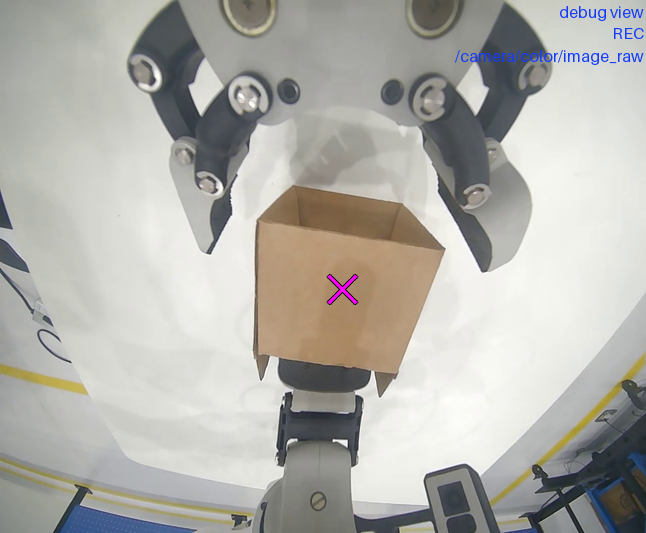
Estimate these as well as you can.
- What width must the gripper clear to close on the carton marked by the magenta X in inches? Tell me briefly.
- 3.2 inches
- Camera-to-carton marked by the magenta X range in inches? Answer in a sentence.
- The depth is 4.5 inches.
